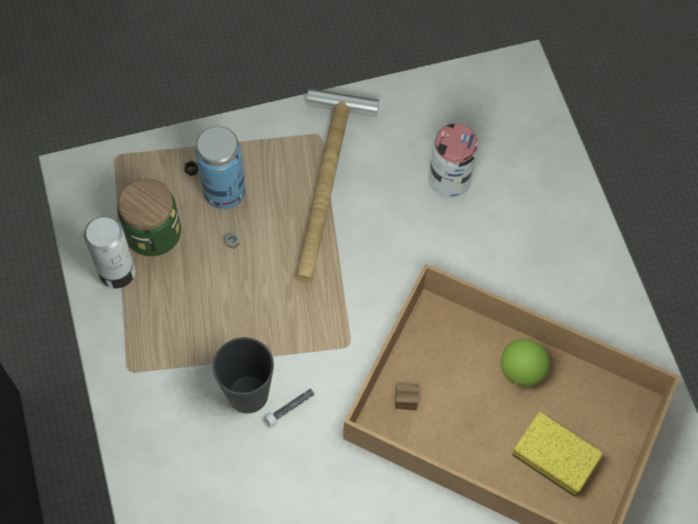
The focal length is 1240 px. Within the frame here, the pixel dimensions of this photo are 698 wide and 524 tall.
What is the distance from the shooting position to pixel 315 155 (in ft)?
6.238

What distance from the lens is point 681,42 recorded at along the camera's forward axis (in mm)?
3131

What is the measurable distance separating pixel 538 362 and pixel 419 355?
174mm

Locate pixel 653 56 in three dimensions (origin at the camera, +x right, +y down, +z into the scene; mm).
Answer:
(765, -516, 3111)

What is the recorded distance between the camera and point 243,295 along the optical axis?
179.9 cm

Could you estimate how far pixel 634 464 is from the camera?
1698 mm

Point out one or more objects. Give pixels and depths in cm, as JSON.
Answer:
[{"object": "jar", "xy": [149, 217], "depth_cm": 174.0}]

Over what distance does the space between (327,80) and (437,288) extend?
1.381 meters

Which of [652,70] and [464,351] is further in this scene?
[652,70]

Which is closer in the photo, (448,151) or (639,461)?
(639,461)

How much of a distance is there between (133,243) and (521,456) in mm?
628

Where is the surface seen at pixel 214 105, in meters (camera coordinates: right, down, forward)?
(-0.329, -0.383, 3.028)

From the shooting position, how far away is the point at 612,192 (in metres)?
2.941

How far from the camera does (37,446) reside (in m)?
2.652

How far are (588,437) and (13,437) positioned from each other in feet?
4.133

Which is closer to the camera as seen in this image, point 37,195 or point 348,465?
point 348,465

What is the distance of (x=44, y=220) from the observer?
288.5 cm

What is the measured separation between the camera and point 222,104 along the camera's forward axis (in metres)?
3.029
